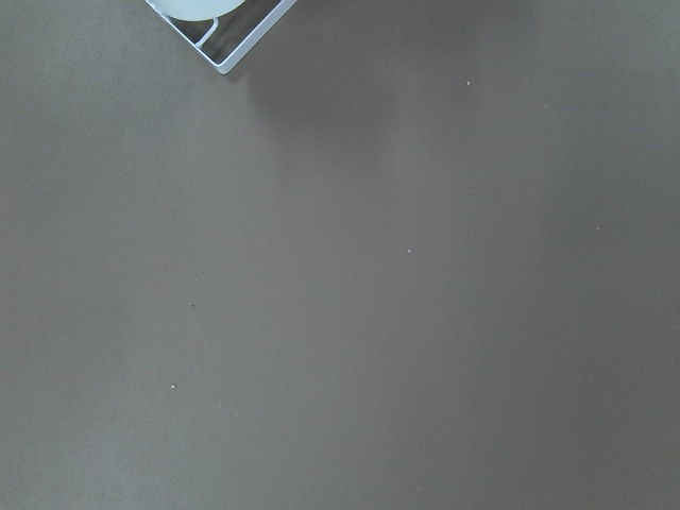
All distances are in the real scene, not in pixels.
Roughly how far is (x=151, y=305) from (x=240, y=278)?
0.072 meters

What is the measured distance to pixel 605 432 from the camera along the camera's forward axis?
350 millimetres

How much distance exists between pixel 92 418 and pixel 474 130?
0.360 meters

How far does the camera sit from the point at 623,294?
354 mm

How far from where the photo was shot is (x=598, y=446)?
35.0cm

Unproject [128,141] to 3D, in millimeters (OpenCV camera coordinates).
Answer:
(-165, -90, 384)

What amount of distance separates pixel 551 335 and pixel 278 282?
0.203 metres

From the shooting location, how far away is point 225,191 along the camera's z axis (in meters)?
0.377

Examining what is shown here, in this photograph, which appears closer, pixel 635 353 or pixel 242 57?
pixel 635 353

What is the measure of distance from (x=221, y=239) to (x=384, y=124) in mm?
150

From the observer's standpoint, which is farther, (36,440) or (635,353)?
(36,440)

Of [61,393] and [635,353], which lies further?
[61,393]

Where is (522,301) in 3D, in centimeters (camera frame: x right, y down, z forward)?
(13.2, 3.1, 35.9)

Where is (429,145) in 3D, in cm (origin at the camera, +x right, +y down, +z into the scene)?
(6.7, -8.4, 36.9)

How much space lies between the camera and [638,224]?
356 millimetres

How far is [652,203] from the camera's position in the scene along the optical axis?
1.169ft

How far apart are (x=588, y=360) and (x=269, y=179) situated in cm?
26.8

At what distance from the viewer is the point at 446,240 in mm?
364

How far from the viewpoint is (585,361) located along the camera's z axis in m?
0.354

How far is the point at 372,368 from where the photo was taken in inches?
14.29

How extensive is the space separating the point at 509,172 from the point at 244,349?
236mm
